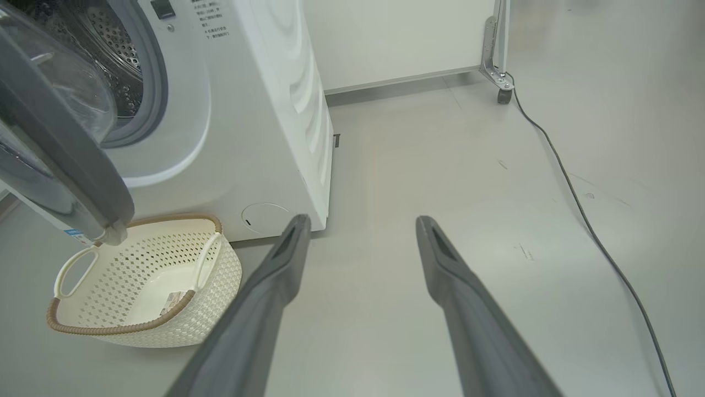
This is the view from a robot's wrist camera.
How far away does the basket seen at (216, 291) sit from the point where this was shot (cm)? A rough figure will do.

About 46 cm.

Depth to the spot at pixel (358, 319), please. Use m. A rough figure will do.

Close to 0.49 m.

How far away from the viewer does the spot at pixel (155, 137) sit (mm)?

Roughly 444 mm from the viewpoint.

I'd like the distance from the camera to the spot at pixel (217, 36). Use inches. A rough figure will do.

13 in or so.

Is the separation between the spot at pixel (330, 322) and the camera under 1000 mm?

yes

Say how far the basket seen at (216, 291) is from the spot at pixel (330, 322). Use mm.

Close to 206 mm.

